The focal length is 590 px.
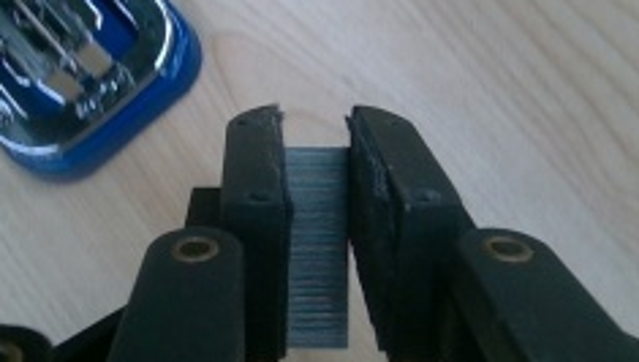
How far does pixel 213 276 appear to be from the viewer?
67 mm

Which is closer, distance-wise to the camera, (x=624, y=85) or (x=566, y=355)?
(x=566, y=355)

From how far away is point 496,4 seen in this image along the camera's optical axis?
0.541 ft

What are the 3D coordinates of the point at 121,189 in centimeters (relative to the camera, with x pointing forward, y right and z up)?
(15.3, -5.3, -0.2)

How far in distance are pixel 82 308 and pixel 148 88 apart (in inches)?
2.30

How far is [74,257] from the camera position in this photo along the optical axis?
0.15 meters

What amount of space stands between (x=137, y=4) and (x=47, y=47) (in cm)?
2.5

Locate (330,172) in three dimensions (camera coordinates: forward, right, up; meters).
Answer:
(0.100, 0.002, 0.002)

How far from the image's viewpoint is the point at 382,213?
3.28 inches

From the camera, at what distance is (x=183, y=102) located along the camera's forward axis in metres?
0.16

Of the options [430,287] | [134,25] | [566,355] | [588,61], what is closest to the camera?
[566,355]

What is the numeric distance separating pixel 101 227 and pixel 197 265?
3.67 inches

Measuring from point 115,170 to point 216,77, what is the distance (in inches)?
1.44

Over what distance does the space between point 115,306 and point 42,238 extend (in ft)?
0.09

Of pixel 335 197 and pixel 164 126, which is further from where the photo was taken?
pixel 164 126

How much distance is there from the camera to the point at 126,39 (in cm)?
14.4

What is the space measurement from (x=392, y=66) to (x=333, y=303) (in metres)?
0.08

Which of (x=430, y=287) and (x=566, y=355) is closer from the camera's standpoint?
(x=566, y=355)

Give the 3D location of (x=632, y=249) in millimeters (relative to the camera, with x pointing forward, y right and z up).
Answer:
(159, 79, -17)

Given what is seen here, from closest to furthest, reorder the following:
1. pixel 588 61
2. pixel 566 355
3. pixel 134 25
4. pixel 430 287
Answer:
pixel 566 355 < pixel 430 287 < pixel 134 25 < pixel 588 61

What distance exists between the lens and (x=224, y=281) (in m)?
0.07

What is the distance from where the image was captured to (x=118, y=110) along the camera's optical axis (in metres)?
0.14

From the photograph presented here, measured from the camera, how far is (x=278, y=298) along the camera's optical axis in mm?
80
